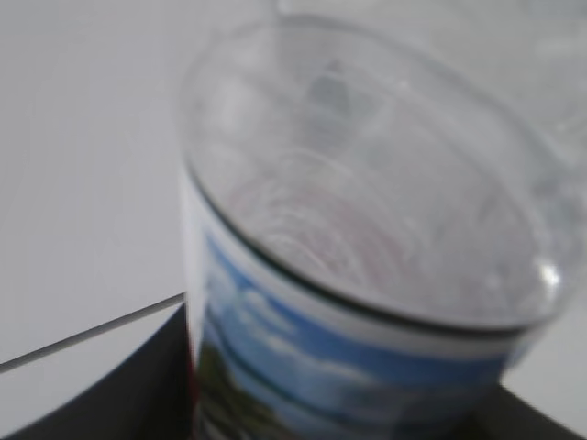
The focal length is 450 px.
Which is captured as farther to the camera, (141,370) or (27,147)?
(27,147)

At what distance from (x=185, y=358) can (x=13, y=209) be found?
23.7cm

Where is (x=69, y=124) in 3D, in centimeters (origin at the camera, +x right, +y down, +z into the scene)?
(-14.2, -5.1, 28.8)

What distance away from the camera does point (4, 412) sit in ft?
0.940

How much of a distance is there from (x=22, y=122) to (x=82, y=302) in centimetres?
12.0

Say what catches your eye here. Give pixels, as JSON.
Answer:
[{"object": "bottle", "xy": [366, 256]}]

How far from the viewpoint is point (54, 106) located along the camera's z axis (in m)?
0.284

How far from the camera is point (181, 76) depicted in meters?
0.303

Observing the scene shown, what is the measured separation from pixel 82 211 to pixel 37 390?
11.9 centimetres

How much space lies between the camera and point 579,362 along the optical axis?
0.242 meters

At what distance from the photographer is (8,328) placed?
282mm

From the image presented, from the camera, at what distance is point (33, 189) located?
282mm

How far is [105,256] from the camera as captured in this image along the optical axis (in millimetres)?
306

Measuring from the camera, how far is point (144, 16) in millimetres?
306

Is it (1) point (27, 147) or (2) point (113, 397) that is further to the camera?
(1) point (27, 147)

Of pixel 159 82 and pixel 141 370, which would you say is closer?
pixel 141 370

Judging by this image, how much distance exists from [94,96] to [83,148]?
34 mm

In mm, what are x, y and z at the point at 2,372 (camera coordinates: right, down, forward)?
(-181, 105, 283)
